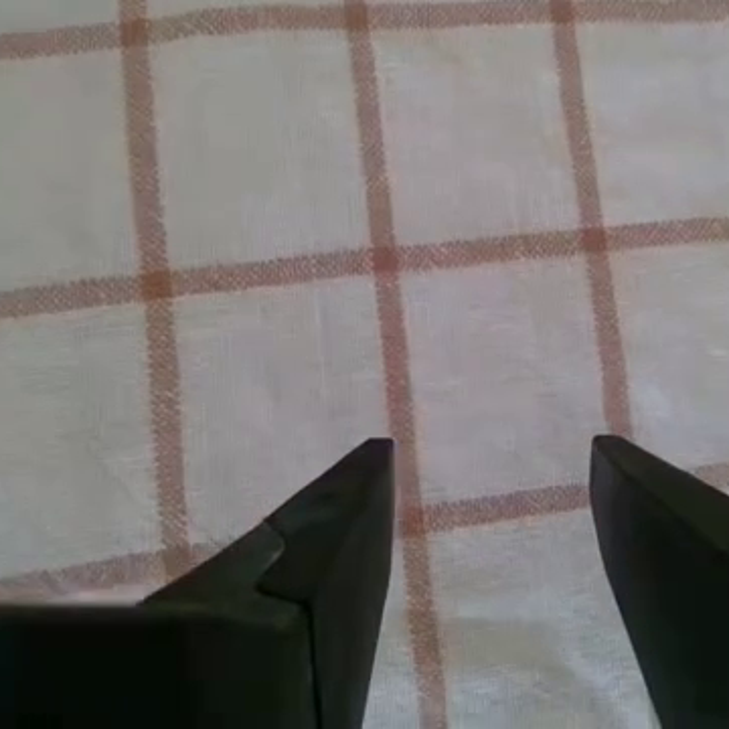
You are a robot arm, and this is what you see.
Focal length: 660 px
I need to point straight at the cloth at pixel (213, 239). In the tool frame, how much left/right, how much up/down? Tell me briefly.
Go 6.5 cm to the left and 2.8 cm up.
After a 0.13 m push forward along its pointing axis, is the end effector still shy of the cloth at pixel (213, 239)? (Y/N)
N.
